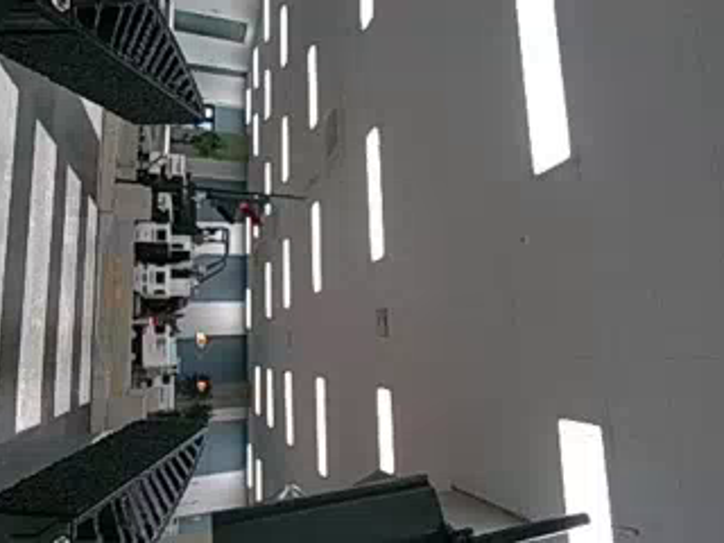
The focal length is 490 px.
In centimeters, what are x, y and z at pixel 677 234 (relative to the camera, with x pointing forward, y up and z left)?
(163.6, 13.0, -109.9)

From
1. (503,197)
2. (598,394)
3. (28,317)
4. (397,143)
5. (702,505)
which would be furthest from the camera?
(397,143)

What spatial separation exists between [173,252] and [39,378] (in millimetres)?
5841

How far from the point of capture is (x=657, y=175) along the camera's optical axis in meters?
1.716

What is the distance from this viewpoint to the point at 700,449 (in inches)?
61.23

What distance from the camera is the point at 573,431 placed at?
2.123 m

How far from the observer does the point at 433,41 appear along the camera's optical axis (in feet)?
11.595

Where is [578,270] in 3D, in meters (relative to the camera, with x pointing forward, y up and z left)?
(2.114, 0.005, -0.956)

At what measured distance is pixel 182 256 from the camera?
9549 mm

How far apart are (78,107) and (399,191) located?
3334 millimetres

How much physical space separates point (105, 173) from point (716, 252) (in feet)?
20.642

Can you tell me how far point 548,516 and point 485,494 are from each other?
565 mm

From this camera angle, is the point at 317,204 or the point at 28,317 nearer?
the point at 28,317

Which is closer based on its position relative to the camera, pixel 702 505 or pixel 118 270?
pixel 702 505

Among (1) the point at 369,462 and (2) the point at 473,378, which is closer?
(2) the point at 473,378

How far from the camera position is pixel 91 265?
569.1cm

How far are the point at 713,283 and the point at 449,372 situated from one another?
6.367ft

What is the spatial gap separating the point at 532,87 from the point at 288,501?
2.165 metres

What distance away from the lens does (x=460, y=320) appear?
313.1 centimetres

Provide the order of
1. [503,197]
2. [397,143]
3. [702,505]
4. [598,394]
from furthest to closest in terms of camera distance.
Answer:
[397,143], [503,197], [598,394], [702,505]

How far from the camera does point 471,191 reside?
2.996m

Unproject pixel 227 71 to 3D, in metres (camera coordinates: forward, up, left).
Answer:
(13.603, 5.484, 3.658)

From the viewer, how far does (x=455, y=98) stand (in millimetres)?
3198
